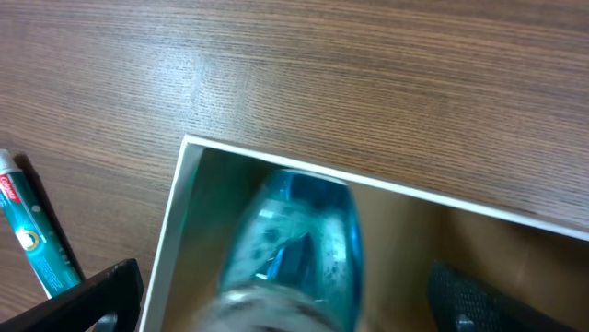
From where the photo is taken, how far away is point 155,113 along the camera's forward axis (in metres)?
0.224

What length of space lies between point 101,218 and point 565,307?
12.69 inches

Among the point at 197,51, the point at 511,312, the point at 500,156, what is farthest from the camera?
the point at 197,51

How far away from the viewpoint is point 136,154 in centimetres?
22.7

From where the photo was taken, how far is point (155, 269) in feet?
0.367

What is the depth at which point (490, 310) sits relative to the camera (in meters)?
0.069

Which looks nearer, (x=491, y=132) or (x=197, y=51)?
(x=491, y=132)

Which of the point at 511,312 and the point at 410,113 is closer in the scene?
the point at 511,312

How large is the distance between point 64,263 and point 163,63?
17.3cm

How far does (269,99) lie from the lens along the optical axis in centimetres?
20.9

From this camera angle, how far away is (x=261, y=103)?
210 millimetres

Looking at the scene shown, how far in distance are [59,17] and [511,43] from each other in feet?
1.084

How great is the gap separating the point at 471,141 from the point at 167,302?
191mm

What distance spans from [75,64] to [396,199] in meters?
0.265

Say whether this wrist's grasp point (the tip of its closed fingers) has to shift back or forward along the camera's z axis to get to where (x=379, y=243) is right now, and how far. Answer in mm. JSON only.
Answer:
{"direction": "forward", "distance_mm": 100}

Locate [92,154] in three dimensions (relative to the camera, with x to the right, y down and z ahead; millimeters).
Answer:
(-158, -8, 234)

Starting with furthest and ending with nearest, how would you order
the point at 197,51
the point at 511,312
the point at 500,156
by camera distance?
the point at 197,51 > the point at 500,156 > the point at 511,312

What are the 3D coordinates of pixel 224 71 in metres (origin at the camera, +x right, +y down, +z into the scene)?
(-0.049, -0.067, 0.215)

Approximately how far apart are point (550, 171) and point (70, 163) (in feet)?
1.116

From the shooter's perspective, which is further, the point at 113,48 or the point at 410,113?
the point at 113,48

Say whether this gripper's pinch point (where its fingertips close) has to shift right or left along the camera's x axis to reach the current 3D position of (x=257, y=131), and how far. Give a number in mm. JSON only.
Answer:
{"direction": "left", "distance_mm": 24}

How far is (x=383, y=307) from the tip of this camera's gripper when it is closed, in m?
0.132

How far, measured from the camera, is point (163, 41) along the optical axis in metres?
0.223

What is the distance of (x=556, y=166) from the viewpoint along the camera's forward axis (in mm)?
179

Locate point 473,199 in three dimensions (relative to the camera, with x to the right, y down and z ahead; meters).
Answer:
(0.115, 0.022, 0.187)

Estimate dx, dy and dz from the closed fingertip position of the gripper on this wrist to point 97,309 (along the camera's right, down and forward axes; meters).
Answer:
(-0.047, 0.000, -0.023)

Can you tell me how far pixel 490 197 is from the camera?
186mm
